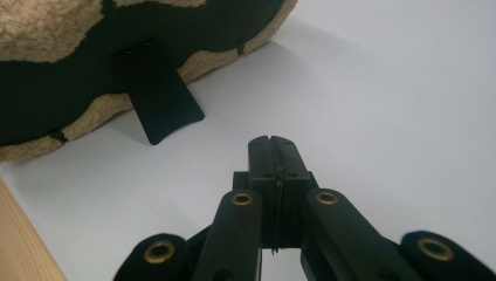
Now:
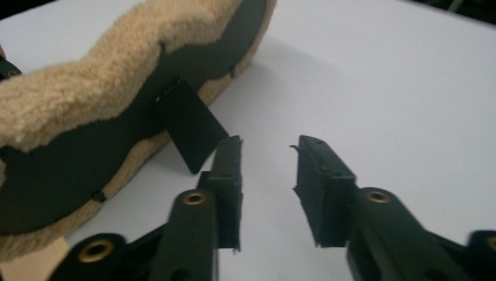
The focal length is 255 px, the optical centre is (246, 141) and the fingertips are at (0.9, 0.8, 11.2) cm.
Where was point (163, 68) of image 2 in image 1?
[119, 23]
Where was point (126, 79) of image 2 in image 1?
[54, 24]
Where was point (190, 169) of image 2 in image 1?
[149, 140]
